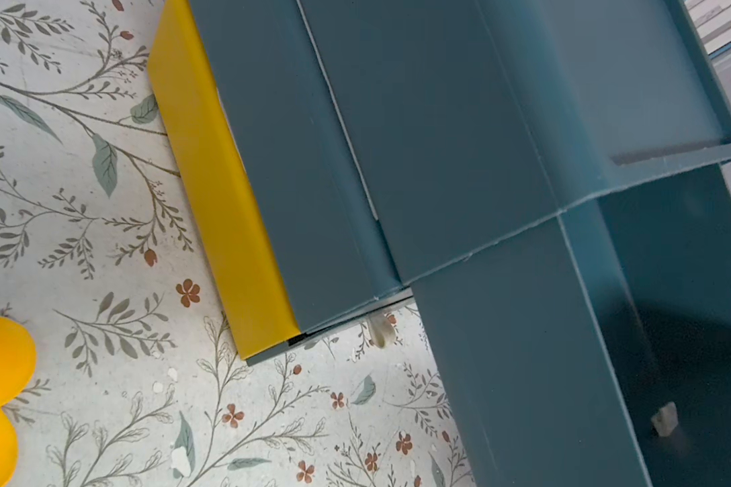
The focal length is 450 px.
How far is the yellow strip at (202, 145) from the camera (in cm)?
25.6
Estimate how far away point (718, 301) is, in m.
0.242
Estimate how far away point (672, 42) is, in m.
0.210
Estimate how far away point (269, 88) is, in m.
0.207
